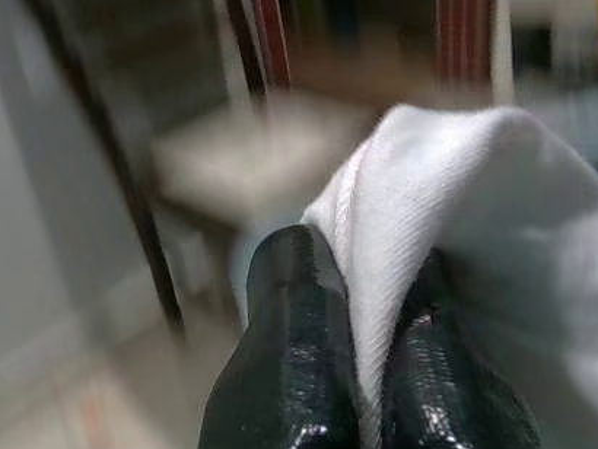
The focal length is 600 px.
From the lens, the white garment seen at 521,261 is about 0.089 m away.
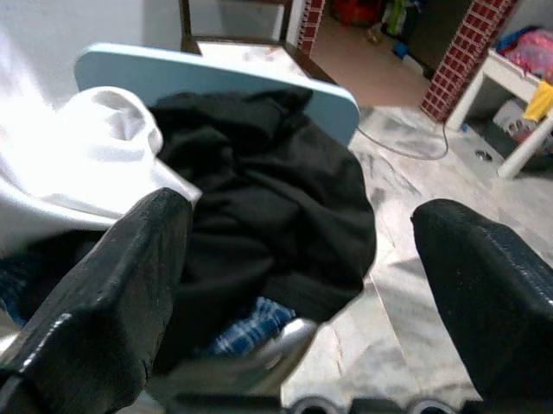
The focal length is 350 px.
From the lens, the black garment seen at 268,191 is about 0.288 m away.
